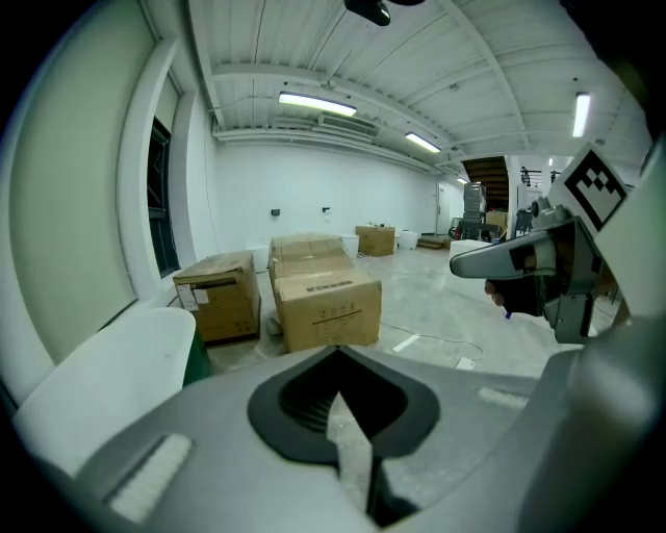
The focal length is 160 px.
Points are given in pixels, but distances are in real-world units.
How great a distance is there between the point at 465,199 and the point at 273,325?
509.5 cm

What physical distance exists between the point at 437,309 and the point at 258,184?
3204mm

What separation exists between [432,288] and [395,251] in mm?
2176

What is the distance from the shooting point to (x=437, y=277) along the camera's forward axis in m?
1.998

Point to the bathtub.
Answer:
[105, 364]

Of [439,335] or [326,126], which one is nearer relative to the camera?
[439,335]

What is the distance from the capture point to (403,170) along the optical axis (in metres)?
3.738

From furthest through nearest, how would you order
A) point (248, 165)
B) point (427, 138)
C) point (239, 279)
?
point (427, 138), point (248, 165), point (239, 279)

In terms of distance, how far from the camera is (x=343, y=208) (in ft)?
10.885

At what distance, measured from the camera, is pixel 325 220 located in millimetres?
3202

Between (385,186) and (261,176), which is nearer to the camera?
(261,176)

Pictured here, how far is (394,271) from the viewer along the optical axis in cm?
229.6

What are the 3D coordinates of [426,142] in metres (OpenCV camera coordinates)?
(1.774, -2.490, 2.334)

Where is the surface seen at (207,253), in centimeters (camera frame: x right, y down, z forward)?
(-159.0, -19.5, 164.5)

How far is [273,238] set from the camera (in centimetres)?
114.6

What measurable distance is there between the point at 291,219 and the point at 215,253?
1.497 metres

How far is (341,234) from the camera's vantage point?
3.269 metres

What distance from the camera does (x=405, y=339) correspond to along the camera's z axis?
955 mm
